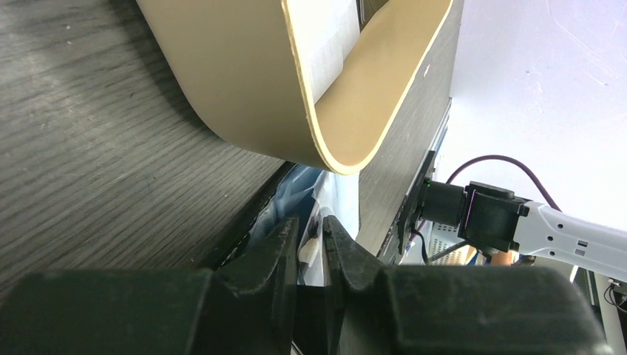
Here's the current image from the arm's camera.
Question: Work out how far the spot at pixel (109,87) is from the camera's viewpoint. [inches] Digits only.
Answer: 2.7

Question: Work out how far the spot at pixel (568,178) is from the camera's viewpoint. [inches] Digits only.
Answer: 26.0

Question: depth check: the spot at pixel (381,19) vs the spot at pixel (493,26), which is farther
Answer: spot at pixel (493,26)

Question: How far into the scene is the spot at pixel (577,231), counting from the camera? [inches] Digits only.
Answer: 14.2

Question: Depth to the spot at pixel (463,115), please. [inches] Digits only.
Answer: 27.4

